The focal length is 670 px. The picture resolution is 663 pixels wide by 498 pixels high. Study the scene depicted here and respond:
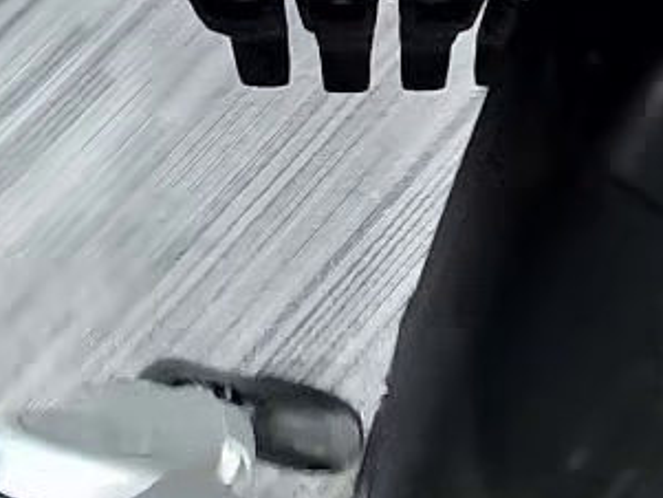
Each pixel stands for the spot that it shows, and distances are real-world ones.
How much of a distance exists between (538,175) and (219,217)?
0.57 metres

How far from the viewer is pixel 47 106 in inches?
24.72

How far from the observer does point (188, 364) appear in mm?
601

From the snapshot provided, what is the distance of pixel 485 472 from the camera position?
0.07m

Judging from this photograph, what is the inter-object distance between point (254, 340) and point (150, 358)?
88 millimetres

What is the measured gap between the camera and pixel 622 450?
6.2cm

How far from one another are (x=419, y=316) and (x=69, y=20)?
25.65 inches

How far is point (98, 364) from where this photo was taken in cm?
60.6

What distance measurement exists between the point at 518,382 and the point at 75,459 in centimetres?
27.9

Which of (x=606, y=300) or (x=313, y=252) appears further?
(x=313, y=252)

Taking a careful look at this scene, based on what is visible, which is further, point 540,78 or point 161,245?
point 161,245

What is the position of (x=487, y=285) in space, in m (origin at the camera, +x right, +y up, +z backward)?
(0.015, -0.003, -0.062)

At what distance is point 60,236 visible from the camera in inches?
24.30

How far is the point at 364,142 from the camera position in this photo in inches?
23.96

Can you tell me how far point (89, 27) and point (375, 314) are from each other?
375 mm

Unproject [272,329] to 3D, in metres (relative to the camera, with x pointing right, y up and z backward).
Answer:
(-0.049, -0.068, -0.600)

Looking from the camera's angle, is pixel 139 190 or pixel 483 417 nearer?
pixel 483 417

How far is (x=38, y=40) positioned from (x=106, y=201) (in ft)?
0.55

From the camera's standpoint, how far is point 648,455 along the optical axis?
62 millimetres

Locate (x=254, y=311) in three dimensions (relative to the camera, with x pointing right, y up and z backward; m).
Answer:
(-0.065, -0.053, -0.602)

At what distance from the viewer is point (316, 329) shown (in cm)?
59.8
